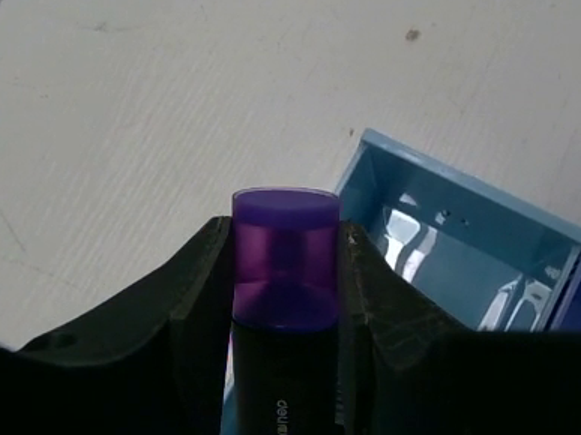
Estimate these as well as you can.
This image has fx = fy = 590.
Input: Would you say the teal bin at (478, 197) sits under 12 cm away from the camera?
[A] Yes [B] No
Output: B
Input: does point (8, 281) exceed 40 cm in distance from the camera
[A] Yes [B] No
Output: B
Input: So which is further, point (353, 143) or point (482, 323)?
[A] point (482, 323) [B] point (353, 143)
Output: B
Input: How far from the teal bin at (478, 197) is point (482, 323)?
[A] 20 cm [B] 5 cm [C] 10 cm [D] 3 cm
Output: C
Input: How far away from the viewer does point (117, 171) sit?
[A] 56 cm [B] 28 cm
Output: B
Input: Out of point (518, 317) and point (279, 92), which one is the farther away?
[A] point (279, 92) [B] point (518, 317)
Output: A
